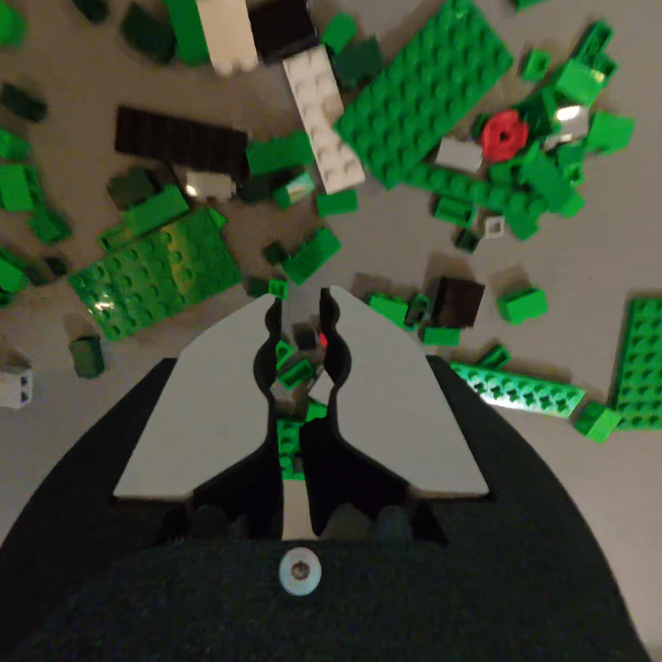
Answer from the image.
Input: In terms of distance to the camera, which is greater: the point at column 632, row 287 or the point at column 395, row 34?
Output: the point at column 632, row 287
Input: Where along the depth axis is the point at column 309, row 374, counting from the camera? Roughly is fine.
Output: 16 centimeters
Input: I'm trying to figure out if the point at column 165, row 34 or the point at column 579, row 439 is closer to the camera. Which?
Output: the point at column 165, row 34
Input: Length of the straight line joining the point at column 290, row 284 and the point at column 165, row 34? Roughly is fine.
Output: 10 centimeters
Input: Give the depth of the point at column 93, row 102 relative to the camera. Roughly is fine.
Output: 13 centimeters
